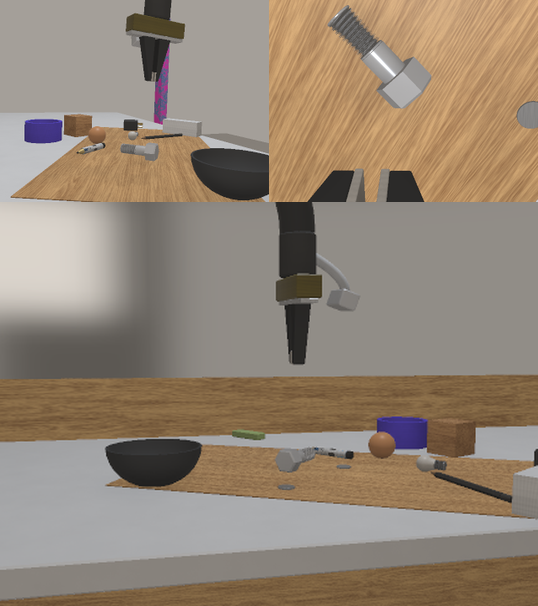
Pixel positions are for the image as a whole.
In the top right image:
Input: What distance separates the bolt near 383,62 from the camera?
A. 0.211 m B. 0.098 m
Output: A.
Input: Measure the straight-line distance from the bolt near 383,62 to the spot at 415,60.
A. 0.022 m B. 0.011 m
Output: A.
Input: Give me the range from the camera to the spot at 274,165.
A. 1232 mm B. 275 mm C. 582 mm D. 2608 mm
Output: B.
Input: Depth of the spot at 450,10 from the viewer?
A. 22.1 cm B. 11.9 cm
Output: A.
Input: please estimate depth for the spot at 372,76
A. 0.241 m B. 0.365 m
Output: A.
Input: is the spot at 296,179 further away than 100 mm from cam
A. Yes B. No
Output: A.
